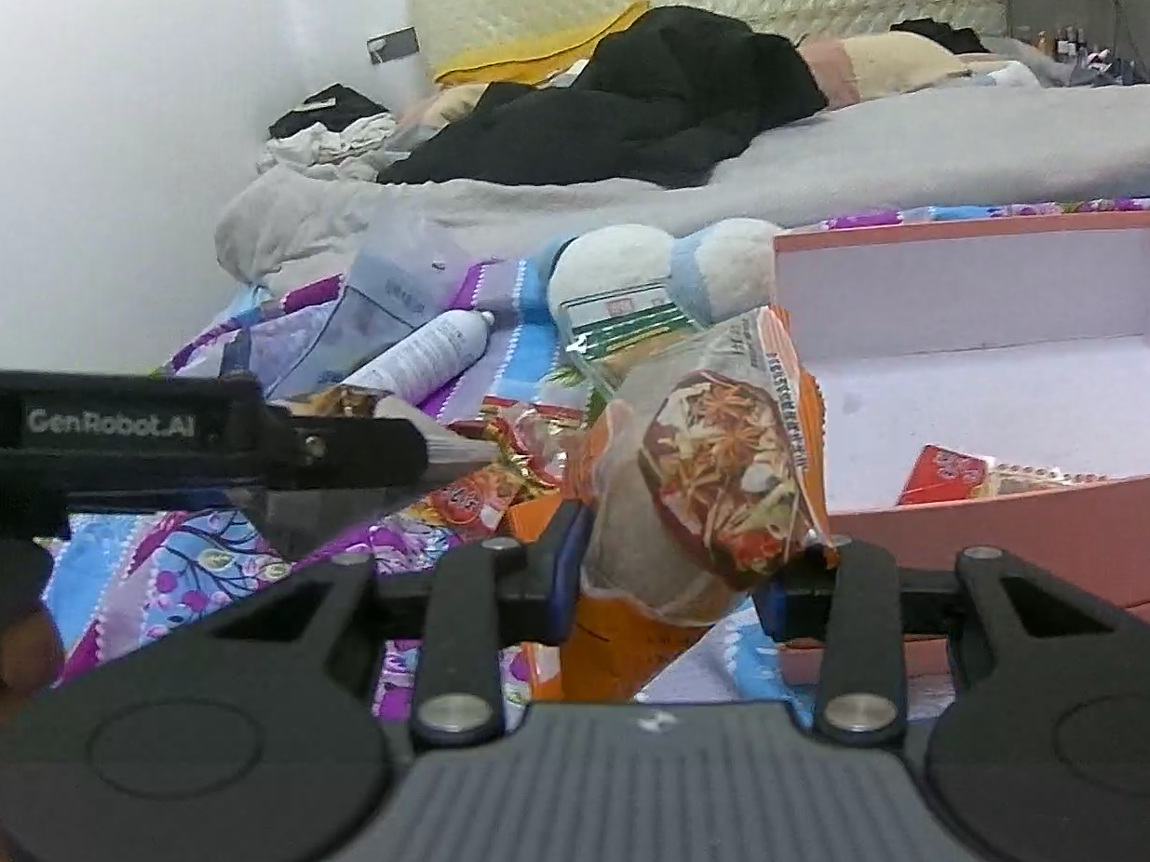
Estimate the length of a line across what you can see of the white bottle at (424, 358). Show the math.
Physical size ≈ 5.7 cm
Endpoints: (409, 335), (443, 385)
Apparent size = √((443 − 409)² + (385 − 335)²) = 60 px
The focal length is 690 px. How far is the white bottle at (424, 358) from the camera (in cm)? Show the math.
Distance from the camera = focal length × physical size / apparent size = 690 × 5.7 / 60 = 65.5 cm
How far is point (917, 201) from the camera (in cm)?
71.9
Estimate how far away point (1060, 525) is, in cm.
24.5
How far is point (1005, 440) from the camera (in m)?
0.444
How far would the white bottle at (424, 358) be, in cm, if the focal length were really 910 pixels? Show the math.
Distance from the camera = focal length × physical size / apparent size = 910 × 5.7 / 60 = 86.5 cm
